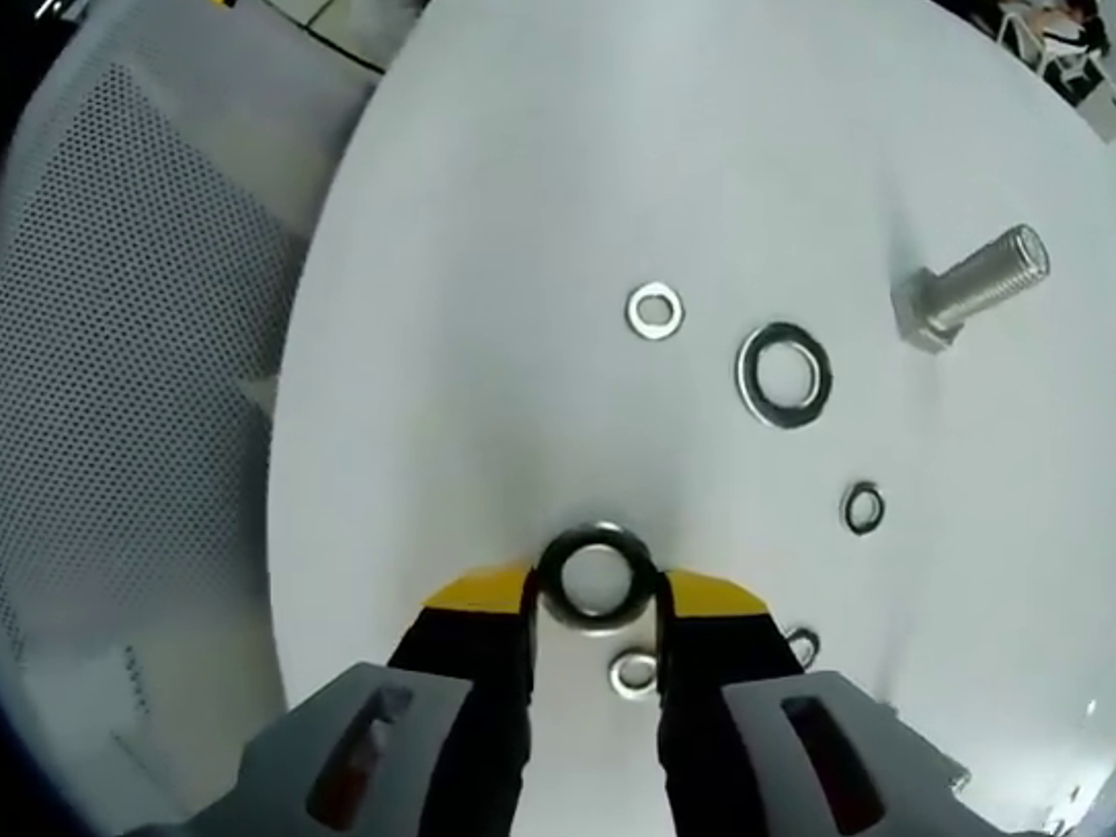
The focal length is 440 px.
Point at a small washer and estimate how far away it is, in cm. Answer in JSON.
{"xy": [655, 292], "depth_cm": 13.4}
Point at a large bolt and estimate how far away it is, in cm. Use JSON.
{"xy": [932, 304], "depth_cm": 11.3}
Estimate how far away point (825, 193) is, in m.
0.140
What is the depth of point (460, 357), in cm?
13.3
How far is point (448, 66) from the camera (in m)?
0.160
